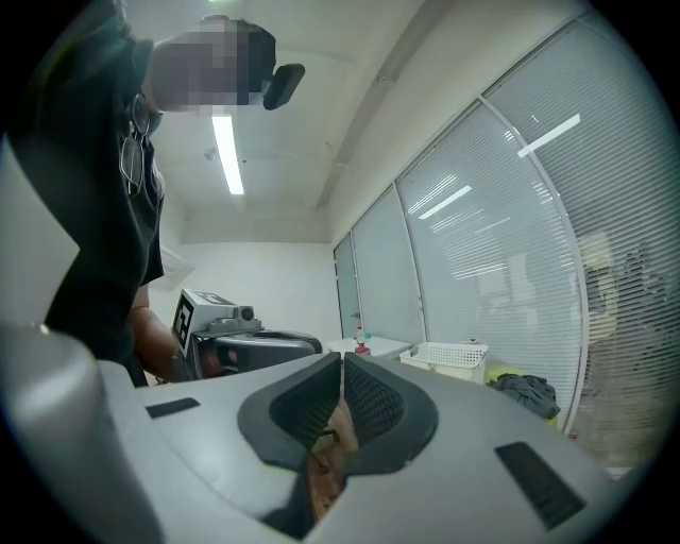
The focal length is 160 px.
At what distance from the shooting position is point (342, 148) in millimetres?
2208

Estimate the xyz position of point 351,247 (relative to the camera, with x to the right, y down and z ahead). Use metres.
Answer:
(0.179, -0.391, 2.538)

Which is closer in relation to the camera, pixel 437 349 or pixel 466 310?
pixel 437 349

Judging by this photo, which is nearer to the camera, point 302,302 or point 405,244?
point 405,244

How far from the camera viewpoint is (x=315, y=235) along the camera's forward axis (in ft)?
11.140

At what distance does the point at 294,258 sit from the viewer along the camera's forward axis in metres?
3.141

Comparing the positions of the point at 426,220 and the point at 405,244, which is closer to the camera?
the point at 426,220

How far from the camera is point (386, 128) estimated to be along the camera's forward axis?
1482 mm

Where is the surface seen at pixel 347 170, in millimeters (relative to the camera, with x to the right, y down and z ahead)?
(140, -1748, 2516)

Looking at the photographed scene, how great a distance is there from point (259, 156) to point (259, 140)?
0.958 feet

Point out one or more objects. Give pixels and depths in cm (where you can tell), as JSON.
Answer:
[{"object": "dark garment", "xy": [527, 391]}, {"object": "white basket", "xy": [453, 357], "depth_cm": 66.4}]

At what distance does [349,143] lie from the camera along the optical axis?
2.144m

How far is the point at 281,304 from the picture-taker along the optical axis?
2857 millimetres

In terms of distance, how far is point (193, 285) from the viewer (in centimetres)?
239.4

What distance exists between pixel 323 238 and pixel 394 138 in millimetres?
2364

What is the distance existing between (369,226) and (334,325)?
200.6cm

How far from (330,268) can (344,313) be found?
983mm

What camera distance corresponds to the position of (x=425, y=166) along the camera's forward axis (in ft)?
3.717
